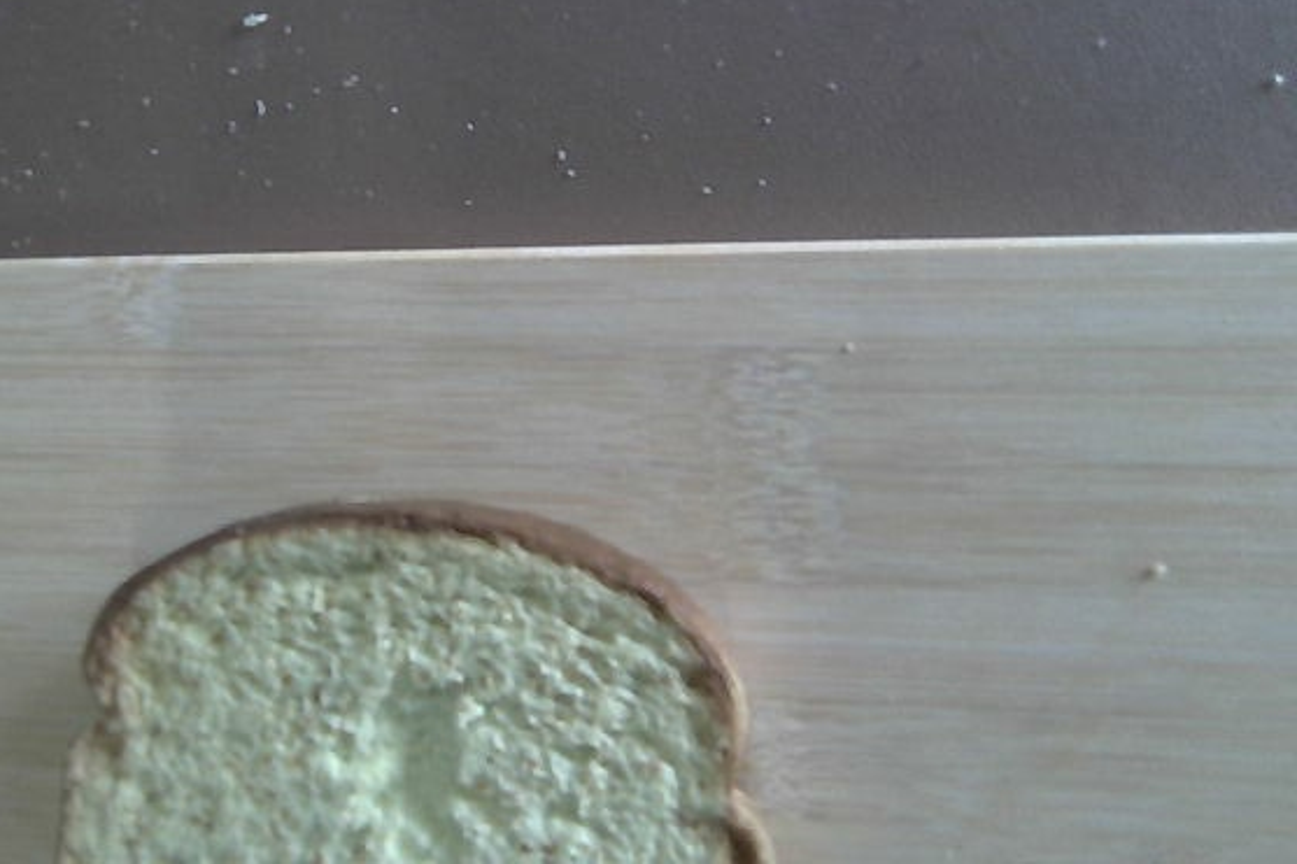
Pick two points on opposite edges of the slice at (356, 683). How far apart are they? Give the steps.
Actual size ≈ 10.1 cm
Edges: (91, 683), (736, 683)
Apparent size = 736 − 91 = 645 px
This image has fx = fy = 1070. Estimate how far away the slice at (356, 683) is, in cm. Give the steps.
Depth = focal length × actual size ÷ apparent size = 1070 × 10.1 ÷ 645 = 16.8 cm
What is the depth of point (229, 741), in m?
0.167
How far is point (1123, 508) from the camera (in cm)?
16.8
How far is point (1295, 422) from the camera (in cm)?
16.5
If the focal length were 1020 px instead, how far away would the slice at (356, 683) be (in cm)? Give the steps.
Depth = focal length × actual size ÷ apparent size = 1020 × 10.1 ÷ 645 = 16.0 cm
